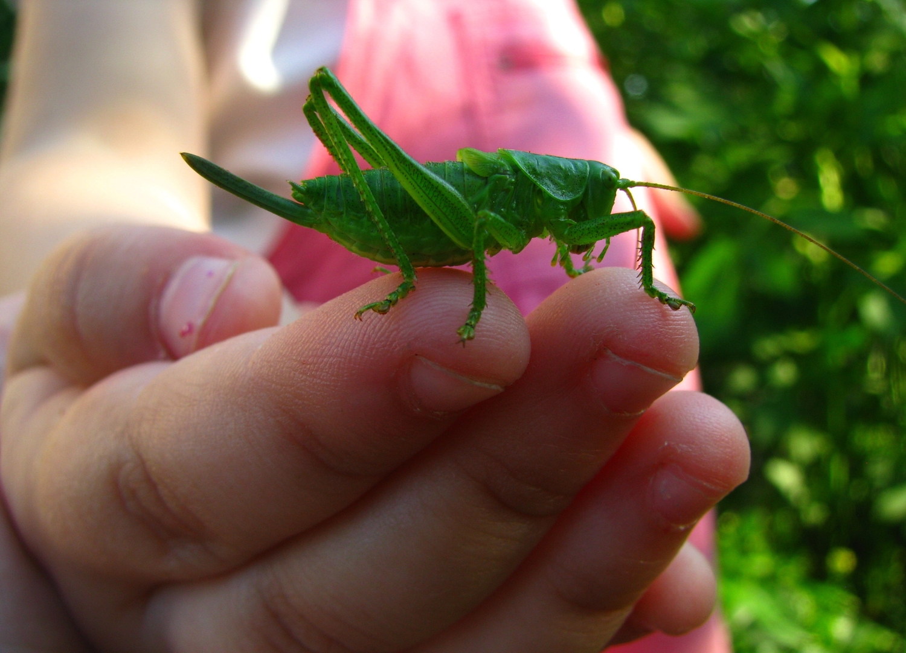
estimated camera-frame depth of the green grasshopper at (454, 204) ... 6.6 cm
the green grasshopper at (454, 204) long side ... 6.6 cm
